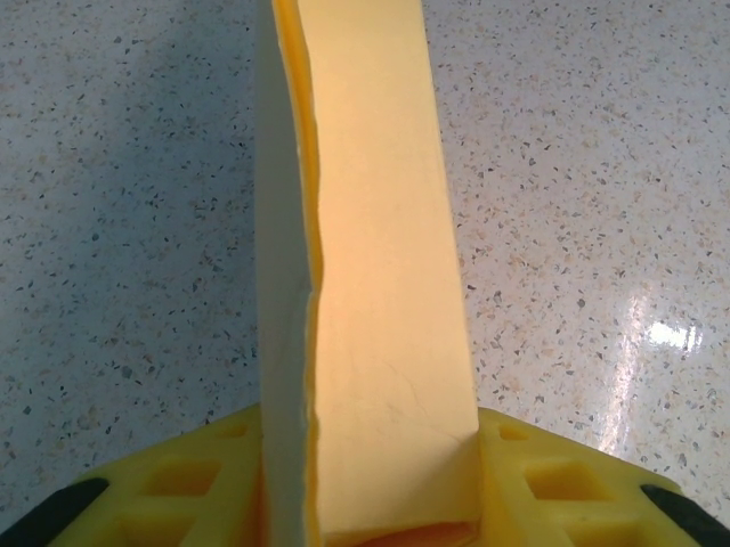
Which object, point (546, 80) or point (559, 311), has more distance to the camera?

Comparing how far point (546, 80) and point (559, 311) are from the camera, the farther is point (546, 80).

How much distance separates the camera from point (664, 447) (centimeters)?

Measured from the camera, point (664, 447) is 17.5 centimeters away.

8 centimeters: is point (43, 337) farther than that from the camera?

Yes.

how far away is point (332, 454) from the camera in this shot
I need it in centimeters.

The estimated depth of point (332, 454) from the camera is 6.8 centimeters.

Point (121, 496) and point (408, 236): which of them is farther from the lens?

Of point (121, 496) and point (408, 236), the one with the larger depth is point (408, 236).

